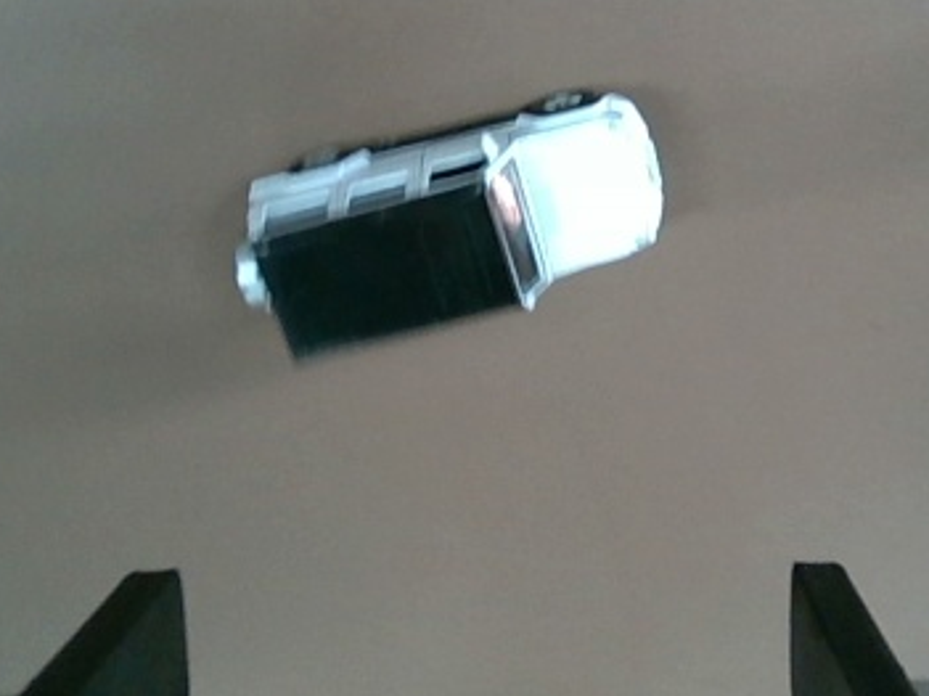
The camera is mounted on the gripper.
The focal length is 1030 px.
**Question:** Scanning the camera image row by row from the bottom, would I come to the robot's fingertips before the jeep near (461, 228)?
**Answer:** yes

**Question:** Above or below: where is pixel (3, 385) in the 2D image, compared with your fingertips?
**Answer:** above

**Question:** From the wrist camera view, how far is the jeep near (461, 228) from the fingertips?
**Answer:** 5.6 inches

